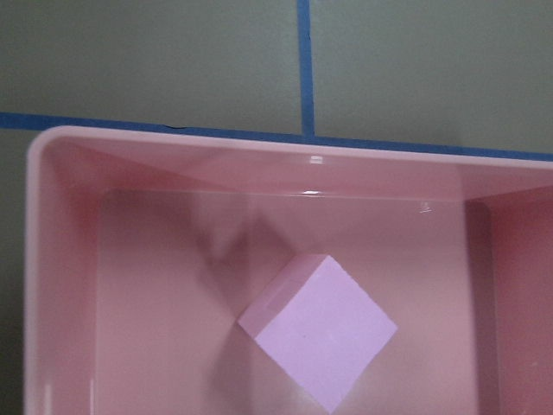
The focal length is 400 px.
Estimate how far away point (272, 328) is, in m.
0.221
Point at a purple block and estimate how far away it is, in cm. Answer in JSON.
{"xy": [314, 320], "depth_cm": 22.7}
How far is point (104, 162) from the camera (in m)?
0.202
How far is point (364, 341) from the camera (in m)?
0.233
